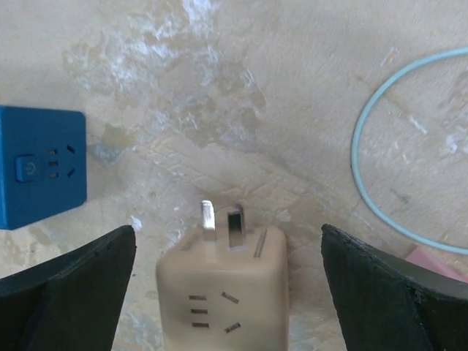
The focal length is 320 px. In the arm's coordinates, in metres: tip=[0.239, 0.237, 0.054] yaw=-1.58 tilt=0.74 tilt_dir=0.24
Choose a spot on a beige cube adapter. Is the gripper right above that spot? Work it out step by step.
Beige cube adapter: at (221, 270)
Going straight down, the gripper lands at: (227, 236)
Error right in the image: about 0.003 m
Error up in the image: about -0.009 m
Image right, in the arm's axes = (cos(yaw), sin(yaw)) = (cos(-1.58), sin(-1.58)) = (-0.009, -1.000)
Image up, in the arm's axes = (-sin(yaw), cos(yaw)) = (1.000, -0.009)
Move = error right * image right + error up * image up = 0.003 * (-0.009, -1.000) + (-0.009) * (1.000, -0.009) = (-0.009, -0.003) m
New position = tip + move = (0.239, 0.237) + (-0.009, -0.003) = (0.230, 0.234) m
Distance to move = sqrt((-0.009)^2 + (-0.003)^2) = 0.009 m
Lined up (within 0.02 m)? 0.009 < 0.02, so yes
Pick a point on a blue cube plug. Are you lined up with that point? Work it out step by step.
Blue cube plug: at (2, 177)
Going straight down, the gripper lands at: (227, 236)
Error right in the image: about -0.098 m
Error up in the image: about 0.027 m
Image right, in the arm's axes = (cos(yaw), sin(yaw)) = (cos(-1.58), sin(-1.58)) = (-0.009, -1.000)
Image up, in the arm's axes = (-sin(yaw), cos(yaw)) = (1.000, -0.009)
Move = error right * image right + error up * image up = -0.098 * (-0.009, -1.000) + 0.027 * (1.000, -0.009) = (0.028, 0.098) m
New position = tip + move = (0.239, 0.237) + (0.028, 0.098) = (0.267, 0.335) m
Distance to move = sqrt(0.028^2 + 0.098^2) = 0.102 m
Lined up (within 0.02 m)? 0.102 >= 0.02, so no
